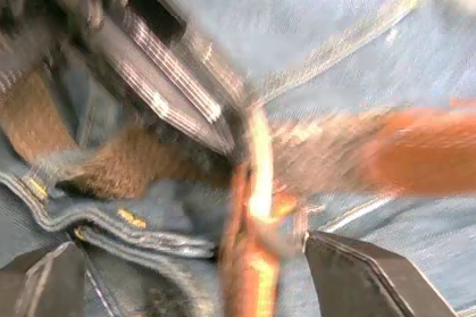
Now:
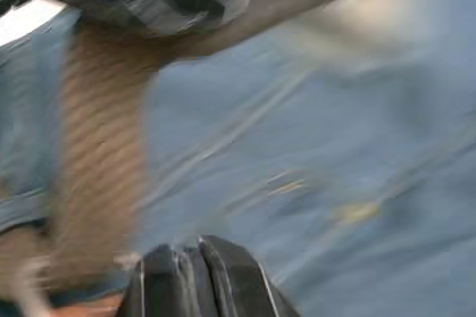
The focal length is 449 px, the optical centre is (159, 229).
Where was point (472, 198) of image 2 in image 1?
out of view
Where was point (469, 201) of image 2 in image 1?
out of view
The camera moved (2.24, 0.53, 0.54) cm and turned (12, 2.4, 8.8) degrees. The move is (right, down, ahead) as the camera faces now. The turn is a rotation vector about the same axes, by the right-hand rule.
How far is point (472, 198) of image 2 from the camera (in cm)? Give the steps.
In image 1: out of view, so can't triangulate
Estimated depth ≈ 21.5 cm
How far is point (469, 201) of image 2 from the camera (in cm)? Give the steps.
In image 1: out of view, so can't triangulate
Estimated depth ≈ 21.4 cm
